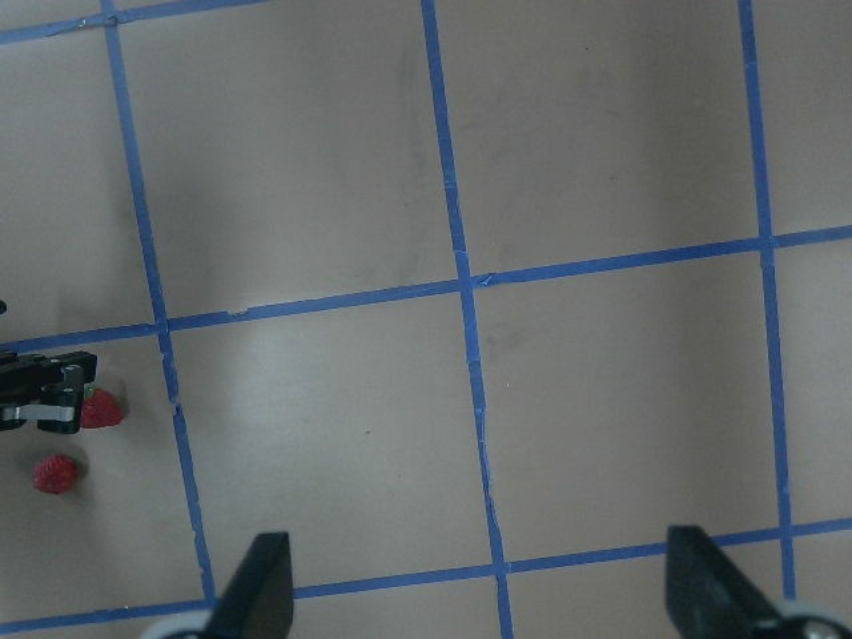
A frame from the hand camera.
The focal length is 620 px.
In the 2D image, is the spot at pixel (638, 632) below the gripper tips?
Yes.
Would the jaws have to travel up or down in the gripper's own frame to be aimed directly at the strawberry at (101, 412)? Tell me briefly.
Move the gripper down.
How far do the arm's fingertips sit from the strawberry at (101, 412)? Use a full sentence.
From the fingertips, the distance to the strawberry at (101, 412) comes to 41.7 centimetres.
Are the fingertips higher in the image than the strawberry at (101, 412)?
No.
